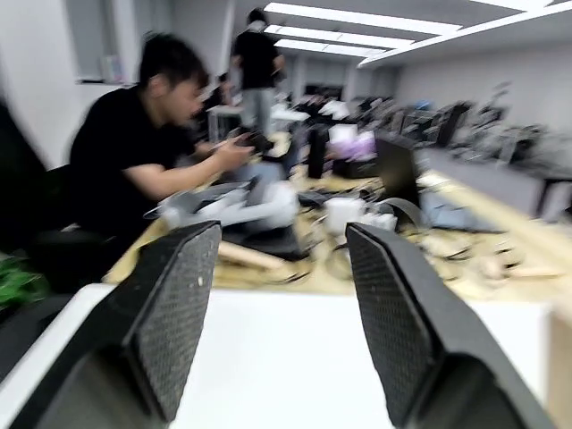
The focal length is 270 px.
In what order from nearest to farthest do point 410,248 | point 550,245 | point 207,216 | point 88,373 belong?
point 88,373
point 410,248
point 207,216
point 550,245

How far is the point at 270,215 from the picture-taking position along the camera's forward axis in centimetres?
55.2

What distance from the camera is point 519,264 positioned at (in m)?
0.608

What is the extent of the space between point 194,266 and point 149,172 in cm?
81.7

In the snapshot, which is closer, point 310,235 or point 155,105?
point 310,235

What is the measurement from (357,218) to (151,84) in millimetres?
738

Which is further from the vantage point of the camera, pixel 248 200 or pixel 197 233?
pixel 248 200

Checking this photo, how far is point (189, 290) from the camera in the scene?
74mm

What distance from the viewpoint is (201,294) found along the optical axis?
83 millimetres

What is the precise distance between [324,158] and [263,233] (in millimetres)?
625

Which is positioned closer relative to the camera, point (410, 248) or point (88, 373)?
point (88, 373)

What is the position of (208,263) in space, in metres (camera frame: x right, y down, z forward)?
(-0.025, 0.014, 0.089)

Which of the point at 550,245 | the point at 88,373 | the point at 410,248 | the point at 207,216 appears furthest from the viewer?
the point at 550,245

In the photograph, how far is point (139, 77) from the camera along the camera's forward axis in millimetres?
839

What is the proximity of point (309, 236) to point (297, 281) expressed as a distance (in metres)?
0.173

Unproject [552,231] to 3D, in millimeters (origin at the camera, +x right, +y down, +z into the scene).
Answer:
(819, 31, 818)

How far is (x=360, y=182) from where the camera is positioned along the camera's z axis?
1141 millimetres

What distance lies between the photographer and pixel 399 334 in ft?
0.199

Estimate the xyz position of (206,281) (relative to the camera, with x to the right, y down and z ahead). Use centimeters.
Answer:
(-2.5, 2.0, 8.9)

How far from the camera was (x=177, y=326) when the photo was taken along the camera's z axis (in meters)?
0.067

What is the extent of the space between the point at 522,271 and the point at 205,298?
0.738m

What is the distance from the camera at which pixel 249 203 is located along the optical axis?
0.555 metres

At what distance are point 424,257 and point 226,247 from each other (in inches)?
18.30
